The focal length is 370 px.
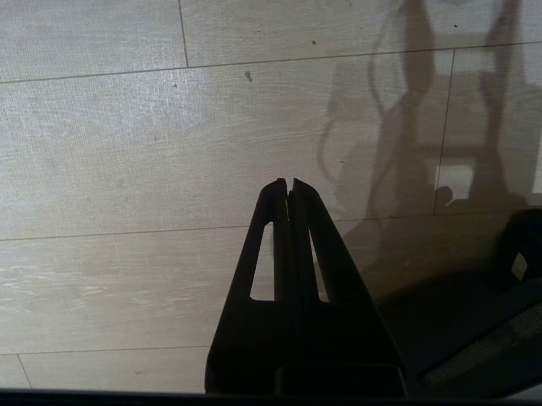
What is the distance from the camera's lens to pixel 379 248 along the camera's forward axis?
48.5 cm

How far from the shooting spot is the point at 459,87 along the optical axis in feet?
1.342

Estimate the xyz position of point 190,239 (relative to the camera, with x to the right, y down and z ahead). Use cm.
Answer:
(-10.5, 4.8, 47.4)

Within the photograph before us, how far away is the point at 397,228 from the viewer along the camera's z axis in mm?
474

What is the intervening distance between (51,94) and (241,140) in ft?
0.720

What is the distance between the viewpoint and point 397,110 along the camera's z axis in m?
0.417

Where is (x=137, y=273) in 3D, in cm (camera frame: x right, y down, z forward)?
(-18.2, 9.6, 49.2)

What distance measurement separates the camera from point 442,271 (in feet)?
1.642

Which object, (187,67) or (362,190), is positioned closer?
(187,67)

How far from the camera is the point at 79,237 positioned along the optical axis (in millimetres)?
470

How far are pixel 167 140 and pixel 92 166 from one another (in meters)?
0.100

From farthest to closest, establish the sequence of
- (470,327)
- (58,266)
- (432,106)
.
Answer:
(58,266) > (432,106) > (470,327)

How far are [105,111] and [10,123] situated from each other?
4.54 inches

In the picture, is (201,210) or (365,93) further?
(201,210)

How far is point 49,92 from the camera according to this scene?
0.400 meters

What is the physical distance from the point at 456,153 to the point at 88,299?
1.706 ft

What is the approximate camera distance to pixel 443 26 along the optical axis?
385 mm

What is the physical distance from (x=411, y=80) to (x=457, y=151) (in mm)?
102

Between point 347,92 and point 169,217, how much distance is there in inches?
10.25

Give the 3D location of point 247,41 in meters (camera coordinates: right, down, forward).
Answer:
(-0.025, -0.170, 0.386)

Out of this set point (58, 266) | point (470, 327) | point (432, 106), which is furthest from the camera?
point (58, 266)

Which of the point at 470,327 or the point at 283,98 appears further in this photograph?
the point at 283,98

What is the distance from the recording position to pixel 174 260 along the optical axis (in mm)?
485
